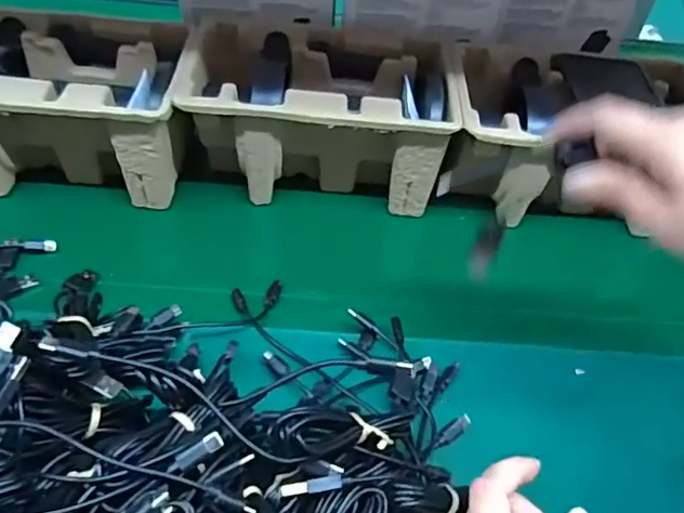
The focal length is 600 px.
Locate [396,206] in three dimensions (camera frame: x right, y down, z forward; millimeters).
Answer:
(49, -45, 541)

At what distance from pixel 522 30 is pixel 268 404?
46.5 centimetres

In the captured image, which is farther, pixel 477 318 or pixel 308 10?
pixel 308 10

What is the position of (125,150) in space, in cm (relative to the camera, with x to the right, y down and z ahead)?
(-17.3, -8.4, 48.2)

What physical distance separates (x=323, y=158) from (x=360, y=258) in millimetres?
103

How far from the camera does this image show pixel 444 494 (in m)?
0.329

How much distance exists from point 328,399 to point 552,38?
0.459 meters

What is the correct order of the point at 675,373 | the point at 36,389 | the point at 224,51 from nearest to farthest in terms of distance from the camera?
the point at 36,389, the point at 675,373, the point at 224,51

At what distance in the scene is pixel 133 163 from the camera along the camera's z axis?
0.491m

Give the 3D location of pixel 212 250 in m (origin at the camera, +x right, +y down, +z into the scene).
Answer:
(-0.123, -0.006, 0.576)

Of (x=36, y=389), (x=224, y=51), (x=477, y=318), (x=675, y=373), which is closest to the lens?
(x=36, y=389)

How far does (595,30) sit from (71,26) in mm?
515

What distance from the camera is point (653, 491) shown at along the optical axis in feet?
1.321

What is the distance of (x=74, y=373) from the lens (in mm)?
346

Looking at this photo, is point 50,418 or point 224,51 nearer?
point 50,418

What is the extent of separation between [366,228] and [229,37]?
0.697ft

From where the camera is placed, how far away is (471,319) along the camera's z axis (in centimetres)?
49.4

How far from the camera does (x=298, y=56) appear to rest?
1.735 feet

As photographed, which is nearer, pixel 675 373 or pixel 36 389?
pixel 36 389

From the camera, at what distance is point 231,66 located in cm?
55.1

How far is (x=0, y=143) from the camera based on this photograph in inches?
19.99

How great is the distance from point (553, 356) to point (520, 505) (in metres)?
0.156

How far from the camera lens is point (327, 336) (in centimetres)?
44.0
